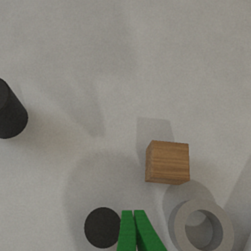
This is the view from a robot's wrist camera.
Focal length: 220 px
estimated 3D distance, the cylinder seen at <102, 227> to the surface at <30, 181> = 83 millimetres
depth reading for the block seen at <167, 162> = 196 millimetres
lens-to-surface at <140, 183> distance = 220 millimetres
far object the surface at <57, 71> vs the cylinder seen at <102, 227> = the surface at <57, 71>
